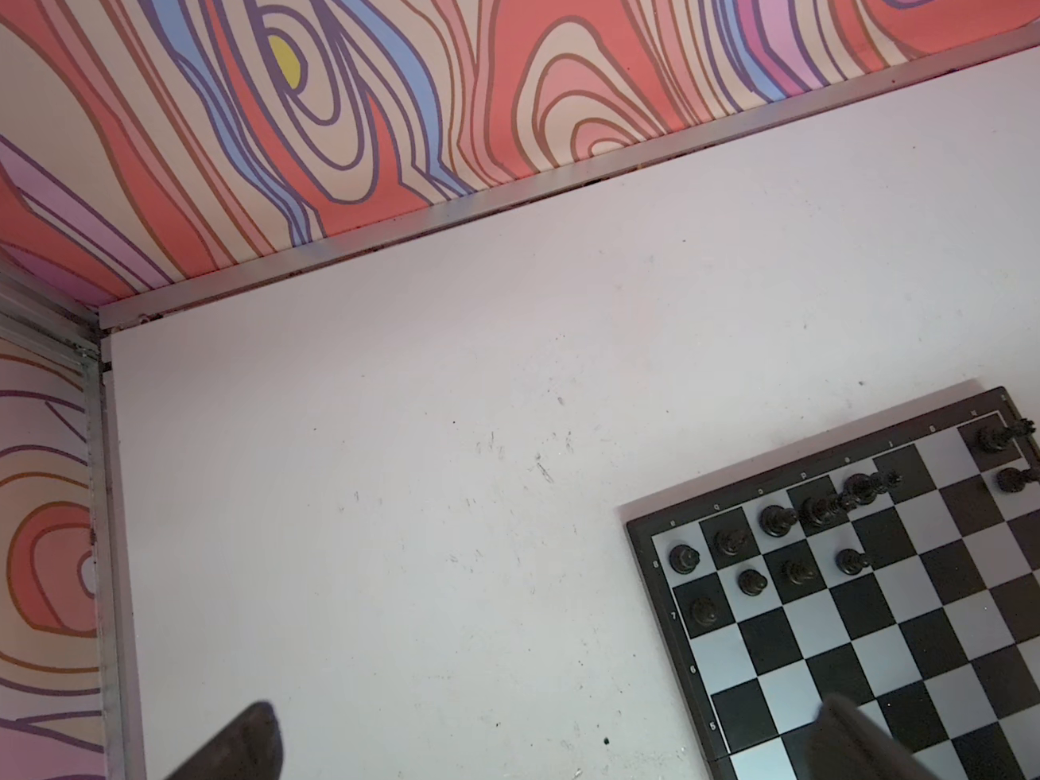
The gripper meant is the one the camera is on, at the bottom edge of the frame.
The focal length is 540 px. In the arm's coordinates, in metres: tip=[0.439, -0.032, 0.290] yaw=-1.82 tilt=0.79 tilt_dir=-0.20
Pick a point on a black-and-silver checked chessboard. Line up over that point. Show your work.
Black-and-silver checked chessboard: at (978, 641)
Going straight down, the gripper lands at: (554, 654)
Offset right in the image ≈ 0.265 m
Offset up in the image ≈ 0.005 m
Image right, in the arm's axes = (cos(yaw), sin(yaw)) = (cos(-1.82), sin(-1.82)) = (-0.247, -0.969)
Image up, in the arm's axes = (-sin(yaw), cos(yaw)) = (0.969, -0.247)
Move = offset right × image right + offset up × image up = 0.265 × (-0.247, -0.969) + 0.005 × (0.969, -0.247) = (-0.061, -0.258) m
Target = tip + move = (0.439, -0.032) + (-0.061, -0.258) = (0.378, -0.290) m
Distance to move = √((-0.061)² + (-0.258)²) = 0.265 m
Already lined up (within 0.02 m)? 0.265 ≥ 0.02, so no
